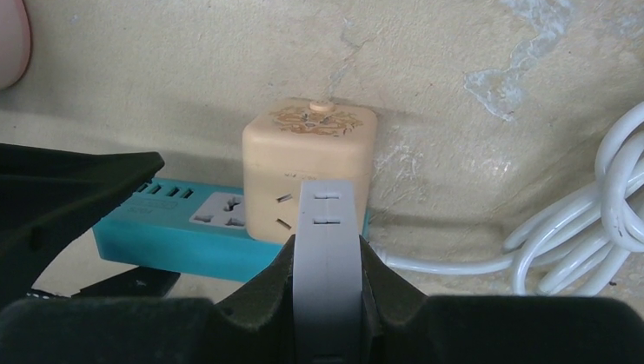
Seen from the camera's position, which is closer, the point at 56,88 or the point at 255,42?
the point at 255,42

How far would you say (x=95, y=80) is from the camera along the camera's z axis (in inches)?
8.96

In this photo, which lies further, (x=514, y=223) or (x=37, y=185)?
(x=514, y=223)

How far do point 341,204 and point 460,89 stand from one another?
106mm

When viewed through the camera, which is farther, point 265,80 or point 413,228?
point 413,228

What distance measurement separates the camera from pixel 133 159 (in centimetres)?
18.2

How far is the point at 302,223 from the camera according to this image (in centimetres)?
11.4

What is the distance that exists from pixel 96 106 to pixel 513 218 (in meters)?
0.260

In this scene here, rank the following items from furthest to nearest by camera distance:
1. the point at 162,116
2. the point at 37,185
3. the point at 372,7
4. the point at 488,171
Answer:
the point at 162,116 > the point at 488,171 > the point at 372,7 > the point at 37,185

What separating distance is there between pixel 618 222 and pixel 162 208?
0.737 feet

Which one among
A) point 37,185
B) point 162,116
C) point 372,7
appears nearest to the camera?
point 37,185

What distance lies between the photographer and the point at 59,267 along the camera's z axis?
0.316 meters

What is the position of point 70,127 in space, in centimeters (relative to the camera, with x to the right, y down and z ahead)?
(-16.3, -3.5, 24.7)

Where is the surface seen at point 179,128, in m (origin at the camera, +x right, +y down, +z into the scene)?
(-0.086, -0.033, 0.230)

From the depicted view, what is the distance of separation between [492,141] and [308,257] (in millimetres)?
139

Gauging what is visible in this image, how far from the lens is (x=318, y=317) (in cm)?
9.5

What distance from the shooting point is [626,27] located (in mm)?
160

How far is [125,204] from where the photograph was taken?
0.726 ft

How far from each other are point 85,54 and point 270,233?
15.6 cm

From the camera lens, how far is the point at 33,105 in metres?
0.245

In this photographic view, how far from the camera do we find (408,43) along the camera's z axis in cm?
18.2

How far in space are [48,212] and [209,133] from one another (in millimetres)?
99

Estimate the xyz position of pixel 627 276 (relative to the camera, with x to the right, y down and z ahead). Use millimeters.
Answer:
(182, 56, 217)
